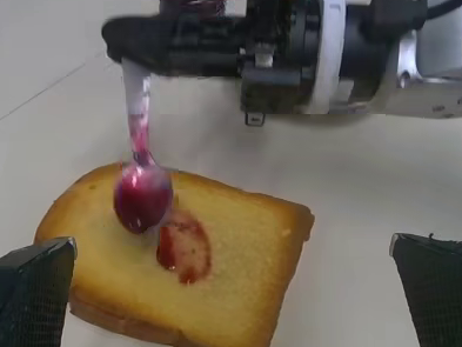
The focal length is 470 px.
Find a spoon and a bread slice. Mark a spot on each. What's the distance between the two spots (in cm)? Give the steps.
Spoon: pixel (144, 193), depth: about 22.5 cm
Bread slice: pixel (216, 313), depth: about 21.0 cm
Gap across the image: about 6.4 cm
Depth gap = 22.5 - 21.0 = 1.5 cm
Straight-line distance = sqrt(gap across the image^2 + depth gap^2) = sqrt(6.4^2 + 1.5^2) = 6.6 cm
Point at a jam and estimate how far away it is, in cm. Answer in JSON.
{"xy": [182, 254], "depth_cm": 23.2}
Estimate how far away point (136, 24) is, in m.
0.23
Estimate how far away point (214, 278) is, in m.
0.22
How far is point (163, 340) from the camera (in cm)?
21.0
